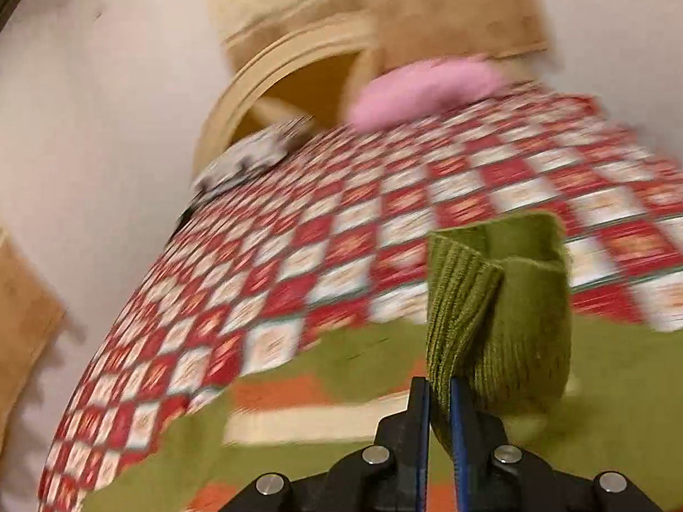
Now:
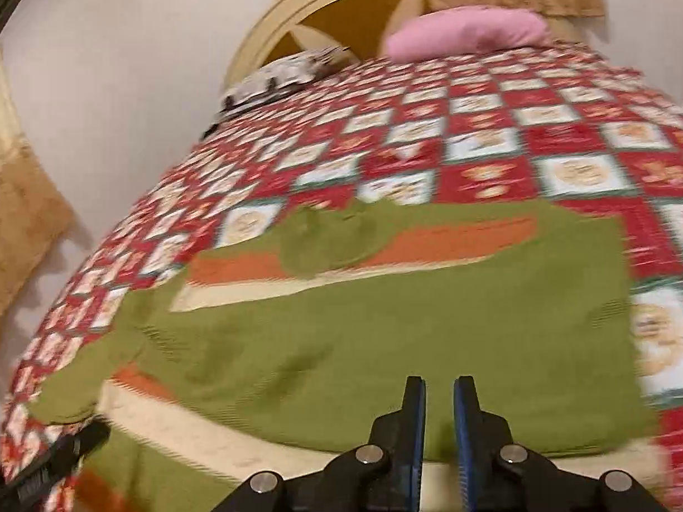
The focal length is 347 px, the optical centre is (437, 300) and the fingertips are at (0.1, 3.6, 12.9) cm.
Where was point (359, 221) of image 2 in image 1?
[391, 346]
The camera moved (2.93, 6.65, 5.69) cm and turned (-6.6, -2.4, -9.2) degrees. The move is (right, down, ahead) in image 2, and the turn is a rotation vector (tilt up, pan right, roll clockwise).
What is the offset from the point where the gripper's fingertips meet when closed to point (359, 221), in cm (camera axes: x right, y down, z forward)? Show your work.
Same point in image 1: (391, 346)
Lens distortion: small
Without the rotation = (391, 346) rotated by (6.6, 2.4, 9.2) degrees = (402, 299)
Disparity in y = 299 − 221 = 78 px
Pixels from centre = 299 − 300 = -1 px
Depth = (focal length × move down − pixels from centre × move ahead) ÷ disparity = (347 × 6.65 − (-1) × 5.69) ÷ 78 = (2307.55 − (-5.69)) ÷ 78 = 2313.24 ÷ 78 = 29.7 cm
Right of the camera ≈ -6.9 cm
Down from the camera ≈ -7.0 cm
Offset = (right, down, depth) − fingertips = (-6.9, -7.0, 29.7) − (0.1, 3.6, 12.9) = (-7.0, -10.6, 16.8) cm
Between the fingers? no
